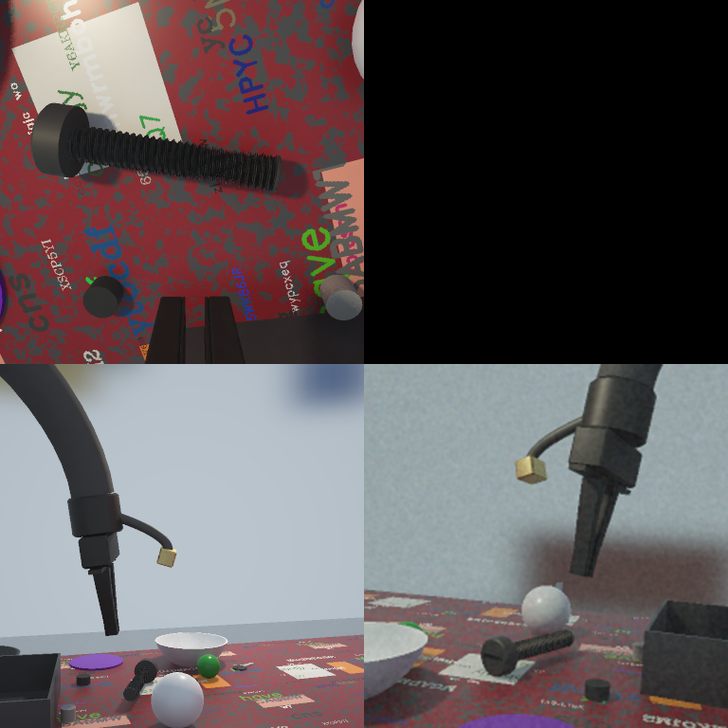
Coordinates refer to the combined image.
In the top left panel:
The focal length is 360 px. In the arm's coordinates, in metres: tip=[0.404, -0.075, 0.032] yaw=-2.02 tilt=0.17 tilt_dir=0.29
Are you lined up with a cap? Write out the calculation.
Cap: at (340, 298)
Going straight down, the gripper lands at: (214, 212)
Gap right in the image ~ 0.073 m
Gap up in the image ~ -0.041 m
Image right, in the arm's axes = (cos(yaw), sin(yaw)) = (cos(-2.02), sin(-2.02)) = (-0.434, -0.901)
Image up, in the arm's axes = (-sin(yaw), cos(yaw)) = (0.901, -0.434)
Move = gap right * image right + gap up * image up = 0.073 * (-0.434, -0.901) + (-0.041) * (0.901, -0.434) = (-0.069, -0.048) m
Target = tip + move = (0.404, -0.075) + (-0.069, -0.048) = (0.335, -0.123) m
Length of the move = sqrt((-0.069)**2 + (-0.048)**2) = 0.084 m
Lined up (within 0.02 m)? 0.084 >= 0.02, so no
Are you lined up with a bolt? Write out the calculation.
Bolt: at (98, 146)
Going straight down, the gripper lands at: (214, 212)
Gap right in the image ~ -0.056 m
Gap up in the image ~ 0.043 m
Image right, in the arm's axes = (cos(yaw), sin(yaw)) = (cos(-2.02), sin(-2.02)) = (-0.434, -0.901)
Image up, in the arm's axes = (-sin(yaw), cos(yaw)) = (0.901, -0.434)
Move = gap right * image right + gap up * image up = -0.056 * (-0.434, -0.901) + 0.043 * (0.901, -0.434) = (0.063, 0.032) m
Target = tip + move = (0.404, -0.075) + (0.063, 0.032) = (0.467, -0.043) m
Length of the move = sqrt(0.063**2 + 0.032**2) = 0.071 m
Lined up (within 0.02 m)? 0.071 >= 0.02, so no
